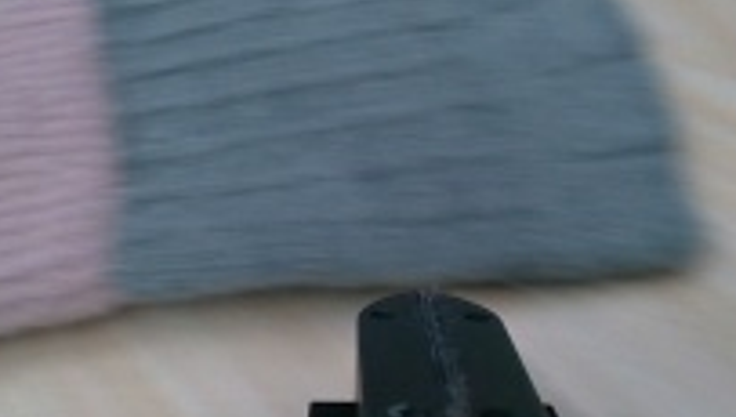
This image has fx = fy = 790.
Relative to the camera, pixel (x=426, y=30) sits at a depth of 0.173 metres.
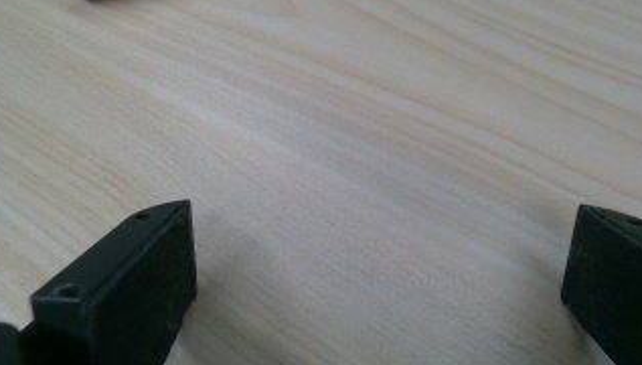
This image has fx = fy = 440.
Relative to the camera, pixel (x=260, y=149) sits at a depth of 0.121 metres.
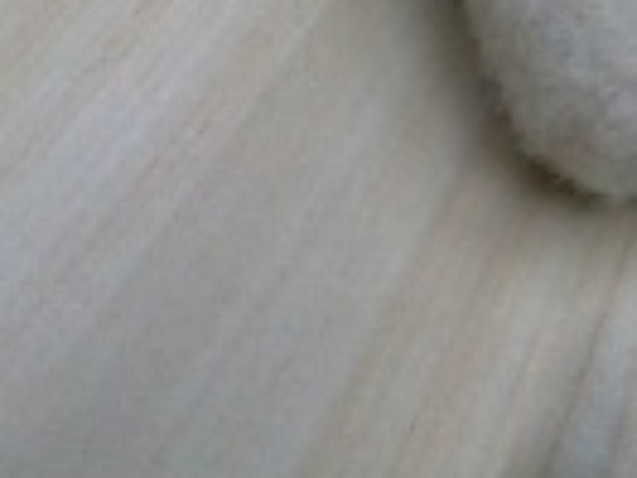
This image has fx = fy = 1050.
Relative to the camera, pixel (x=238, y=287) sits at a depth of 0.117 metres.
